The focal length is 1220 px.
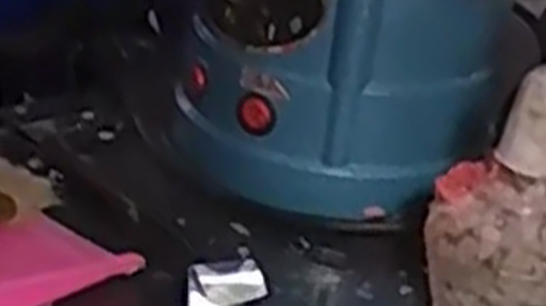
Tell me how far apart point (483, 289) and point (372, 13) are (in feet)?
0.448

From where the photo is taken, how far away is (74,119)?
0.691 meters

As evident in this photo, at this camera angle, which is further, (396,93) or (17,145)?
(17,145)

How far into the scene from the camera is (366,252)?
1.963 ft

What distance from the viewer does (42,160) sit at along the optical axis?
2.078 ft

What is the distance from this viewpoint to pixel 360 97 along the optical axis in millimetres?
583

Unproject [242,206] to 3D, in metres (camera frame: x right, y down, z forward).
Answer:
(-0.015, 0.027, 0.601)

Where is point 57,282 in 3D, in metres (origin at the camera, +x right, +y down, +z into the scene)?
(-0.092, 0.055, 0.514)

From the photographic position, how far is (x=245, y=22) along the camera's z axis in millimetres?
595

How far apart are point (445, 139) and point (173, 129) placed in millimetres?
153

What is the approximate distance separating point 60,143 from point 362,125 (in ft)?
0.568

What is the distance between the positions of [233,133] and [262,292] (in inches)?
4.72

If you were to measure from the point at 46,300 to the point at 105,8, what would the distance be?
355mm

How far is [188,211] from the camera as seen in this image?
1.980 ft

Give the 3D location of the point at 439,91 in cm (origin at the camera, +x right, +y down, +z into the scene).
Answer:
(8.0, -3.0, 59.6)

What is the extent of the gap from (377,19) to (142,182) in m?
0.149

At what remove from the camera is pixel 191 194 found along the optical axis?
61.3 cm

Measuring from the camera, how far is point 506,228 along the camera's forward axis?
51.5 cm

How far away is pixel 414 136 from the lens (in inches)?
23.62
